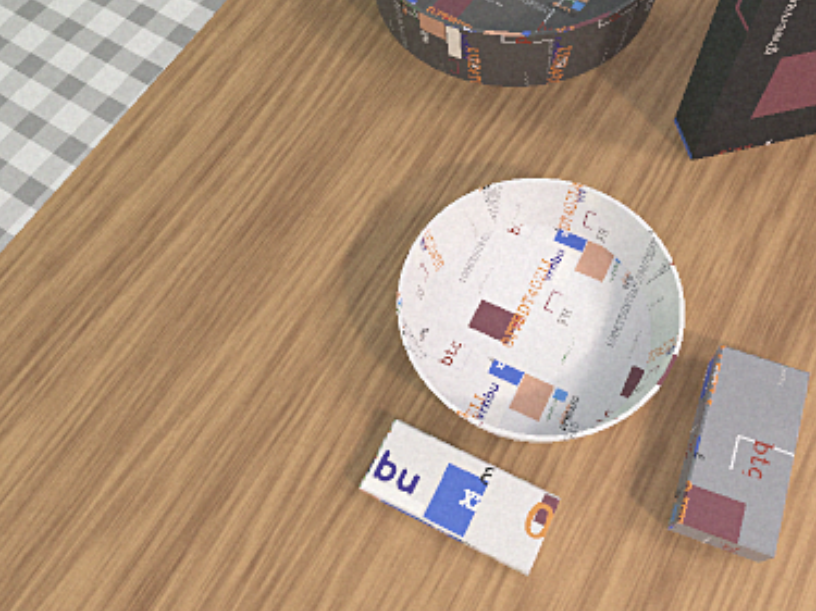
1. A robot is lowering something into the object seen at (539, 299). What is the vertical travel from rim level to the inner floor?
0.9 inches
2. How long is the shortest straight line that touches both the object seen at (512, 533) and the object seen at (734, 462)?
1.4 inches
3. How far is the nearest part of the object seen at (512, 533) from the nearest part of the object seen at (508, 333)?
0.4 inches
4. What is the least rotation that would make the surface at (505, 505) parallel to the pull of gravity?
90 degrees
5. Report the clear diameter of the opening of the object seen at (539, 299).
3.6 inches
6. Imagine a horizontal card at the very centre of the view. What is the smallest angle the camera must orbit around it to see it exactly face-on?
24 degrees
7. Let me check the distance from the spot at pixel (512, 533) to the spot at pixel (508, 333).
2.7 inches
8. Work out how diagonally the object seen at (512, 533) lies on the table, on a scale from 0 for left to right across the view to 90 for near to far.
27 degrees
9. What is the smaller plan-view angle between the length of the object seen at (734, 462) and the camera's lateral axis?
68 degrees
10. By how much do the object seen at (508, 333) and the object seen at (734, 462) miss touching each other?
0.6 inches
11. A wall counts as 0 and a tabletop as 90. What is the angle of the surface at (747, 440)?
90 degrees
